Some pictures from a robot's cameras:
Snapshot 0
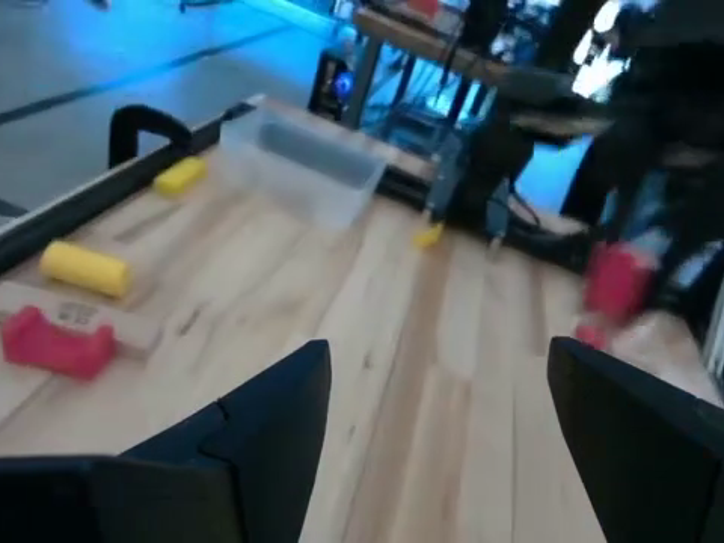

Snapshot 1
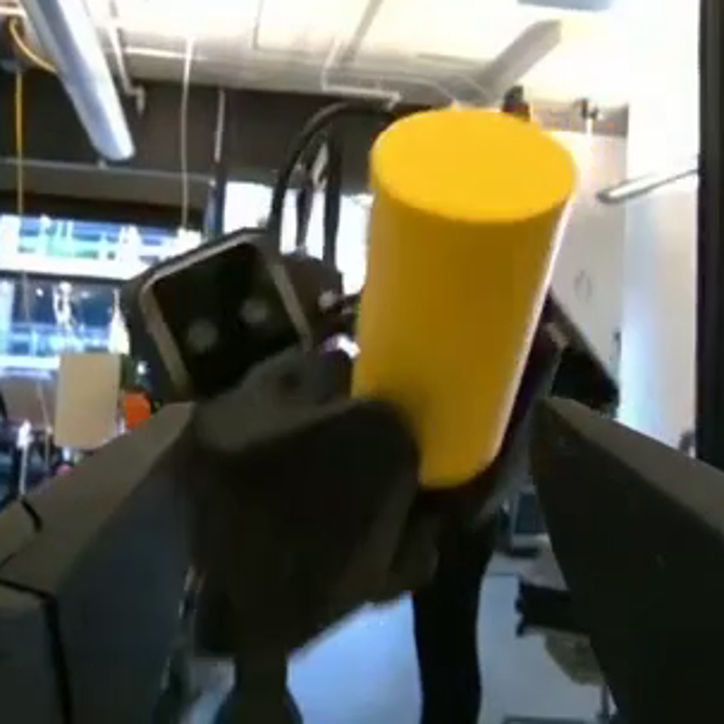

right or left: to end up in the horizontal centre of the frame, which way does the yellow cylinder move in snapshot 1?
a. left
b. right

a

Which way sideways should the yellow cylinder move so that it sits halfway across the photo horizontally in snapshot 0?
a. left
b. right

b

